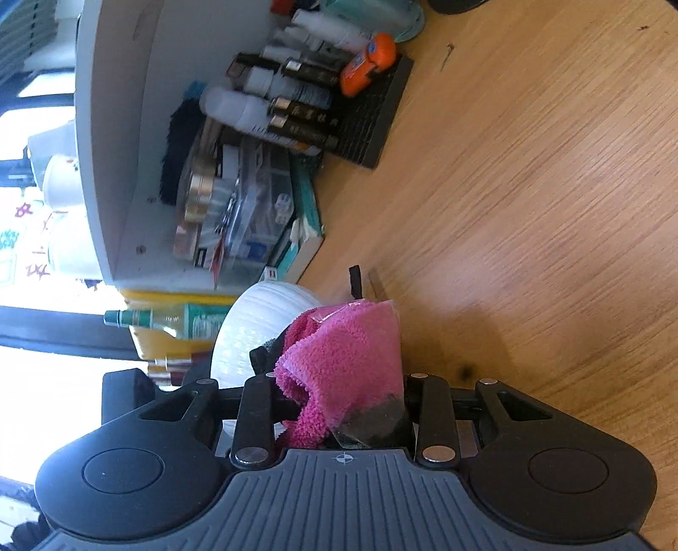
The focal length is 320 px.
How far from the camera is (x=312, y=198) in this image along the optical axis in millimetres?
326

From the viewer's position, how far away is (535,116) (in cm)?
11.1

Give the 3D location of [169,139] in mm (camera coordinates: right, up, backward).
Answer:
(-221, 193, -313)

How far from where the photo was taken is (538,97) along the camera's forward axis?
10.8 cm

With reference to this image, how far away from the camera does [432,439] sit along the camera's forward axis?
2.44 inches

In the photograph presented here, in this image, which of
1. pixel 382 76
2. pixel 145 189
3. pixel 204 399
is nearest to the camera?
pixel 204 399

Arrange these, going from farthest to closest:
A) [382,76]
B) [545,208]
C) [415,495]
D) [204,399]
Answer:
[382,76]
[545,208]
[204,399]
[415,495]

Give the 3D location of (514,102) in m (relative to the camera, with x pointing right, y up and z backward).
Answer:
(0.084, 0.096, -0.121)

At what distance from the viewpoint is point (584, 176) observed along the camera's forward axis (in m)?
0.094

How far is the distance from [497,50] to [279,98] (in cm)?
18.2

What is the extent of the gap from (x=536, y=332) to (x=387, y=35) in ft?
0.763

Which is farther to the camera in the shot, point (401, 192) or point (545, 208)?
point (401, 192)

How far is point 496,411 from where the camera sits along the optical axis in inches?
2.76

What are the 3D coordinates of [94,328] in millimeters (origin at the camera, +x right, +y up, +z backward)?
(-872, -117, -828)

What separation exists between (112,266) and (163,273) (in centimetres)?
7.3

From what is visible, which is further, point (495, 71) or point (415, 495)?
point (495, 71)

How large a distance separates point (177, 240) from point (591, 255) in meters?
0.375

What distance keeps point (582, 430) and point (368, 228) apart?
20.4cm

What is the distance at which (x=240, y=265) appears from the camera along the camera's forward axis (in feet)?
1.166

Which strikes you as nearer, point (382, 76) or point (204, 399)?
point (204, 399)

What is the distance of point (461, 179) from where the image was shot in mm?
156

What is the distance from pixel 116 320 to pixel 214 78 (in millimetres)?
327

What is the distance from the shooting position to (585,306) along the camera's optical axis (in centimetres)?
9.6
